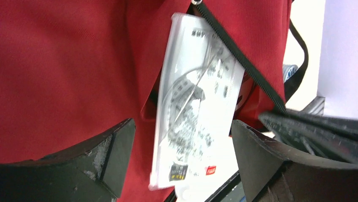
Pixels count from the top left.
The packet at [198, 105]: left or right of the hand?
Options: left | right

right

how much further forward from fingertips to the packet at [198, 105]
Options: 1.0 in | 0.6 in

1.0 in

